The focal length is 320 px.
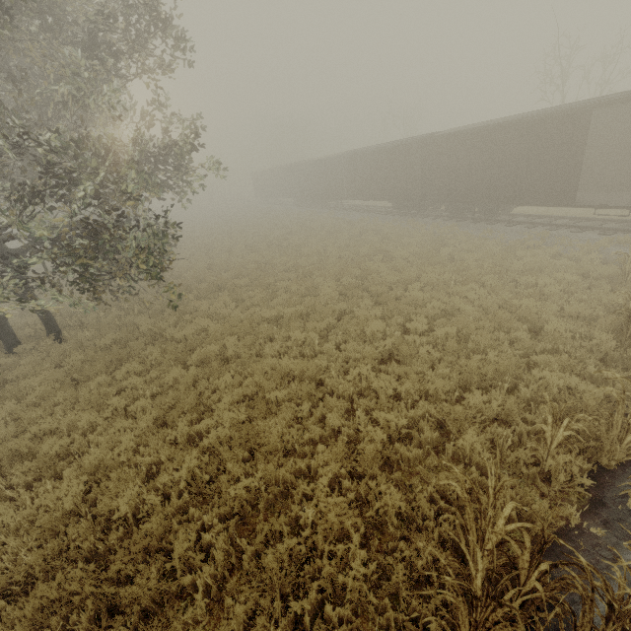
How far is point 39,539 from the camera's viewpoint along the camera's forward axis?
16.5ft

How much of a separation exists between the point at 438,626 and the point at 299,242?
19.5 metres

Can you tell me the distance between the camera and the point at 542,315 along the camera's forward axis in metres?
8.52

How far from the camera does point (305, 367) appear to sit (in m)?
7.70

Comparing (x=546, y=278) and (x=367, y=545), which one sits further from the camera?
(x=546, y=278)

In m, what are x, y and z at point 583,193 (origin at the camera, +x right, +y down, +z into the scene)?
(12.53, -5.70, 14.77)

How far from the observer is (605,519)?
4.33 m

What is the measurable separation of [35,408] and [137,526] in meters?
5.08

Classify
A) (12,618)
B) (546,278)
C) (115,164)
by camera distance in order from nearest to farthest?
(12,618), (115,164), (546,278)

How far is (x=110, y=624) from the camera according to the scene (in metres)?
3.80

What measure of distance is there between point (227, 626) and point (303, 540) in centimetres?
116

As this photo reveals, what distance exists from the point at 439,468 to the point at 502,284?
25.7ft

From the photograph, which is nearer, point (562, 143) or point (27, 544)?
point (27, 544)

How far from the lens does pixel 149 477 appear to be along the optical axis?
6.02m

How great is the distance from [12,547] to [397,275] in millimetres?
12179

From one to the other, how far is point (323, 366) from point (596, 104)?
45.4ft

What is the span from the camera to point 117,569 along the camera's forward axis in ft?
13.8

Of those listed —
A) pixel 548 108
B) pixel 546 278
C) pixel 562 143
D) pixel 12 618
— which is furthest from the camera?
pixel 548 108

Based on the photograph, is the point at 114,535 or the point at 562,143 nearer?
the point at 114,535

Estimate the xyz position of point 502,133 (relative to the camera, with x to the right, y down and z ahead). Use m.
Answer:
(8.75, -8.52, 14.78)

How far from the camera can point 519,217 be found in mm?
17734
